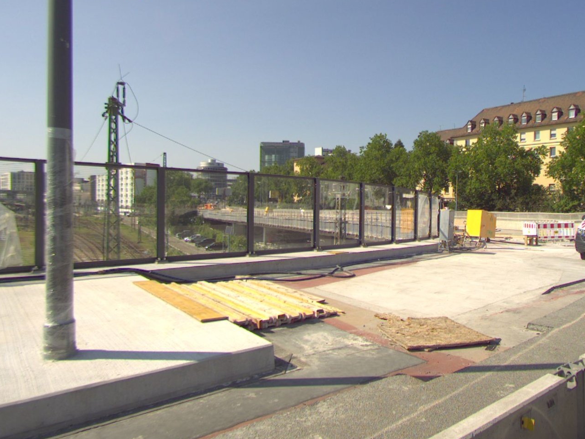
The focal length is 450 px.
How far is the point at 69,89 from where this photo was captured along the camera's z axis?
4.12 m

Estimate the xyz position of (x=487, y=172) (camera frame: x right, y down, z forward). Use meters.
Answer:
(31.08, -7.14, 69.21)

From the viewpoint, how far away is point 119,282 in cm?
736

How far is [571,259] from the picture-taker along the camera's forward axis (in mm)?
13435

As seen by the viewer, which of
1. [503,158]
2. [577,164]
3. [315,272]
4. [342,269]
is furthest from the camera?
[503,158]

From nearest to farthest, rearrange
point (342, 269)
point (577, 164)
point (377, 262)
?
1. point (342, 269)
2. point (377, 262)
3. point (577, 164)

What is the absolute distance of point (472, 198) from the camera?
71766 mm

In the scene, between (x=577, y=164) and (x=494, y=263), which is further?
(x=577, y=164)

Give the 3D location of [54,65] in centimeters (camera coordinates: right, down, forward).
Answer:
(-199, -125, 405)

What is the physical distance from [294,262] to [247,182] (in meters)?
2.02

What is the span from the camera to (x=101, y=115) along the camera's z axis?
2074cm

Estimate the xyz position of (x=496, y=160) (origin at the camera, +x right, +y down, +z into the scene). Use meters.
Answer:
(33.25, -9.19, 70.49)

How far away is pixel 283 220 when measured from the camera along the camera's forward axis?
214ft

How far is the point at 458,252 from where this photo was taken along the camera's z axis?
577 inches

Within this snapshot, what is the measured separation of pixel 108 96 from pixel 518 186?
67.7 metres

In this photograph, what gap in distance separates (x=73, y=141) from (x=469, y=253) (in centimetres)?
1316

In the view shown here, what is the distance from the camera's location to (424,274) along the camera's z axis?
9911 millimetres

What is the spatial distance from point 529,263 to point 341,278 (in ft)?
21.2

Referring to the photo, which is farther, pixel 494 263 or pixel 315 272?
pixel 494 263

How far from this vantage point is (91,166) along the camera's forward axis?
867cm

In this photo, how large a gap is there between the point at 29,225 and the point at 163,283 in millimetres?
2687

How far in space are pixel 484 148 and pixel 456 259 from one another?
6577 centimetres

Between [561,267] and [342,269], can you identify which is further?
[561,267]
